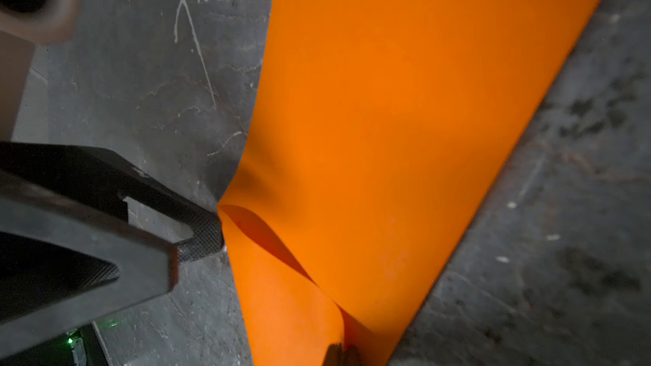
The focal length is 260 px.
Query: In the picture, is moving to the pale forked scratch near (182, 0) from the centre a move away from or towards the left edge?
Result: towards
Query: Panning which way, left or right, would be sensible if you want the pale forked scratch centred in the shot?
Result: left
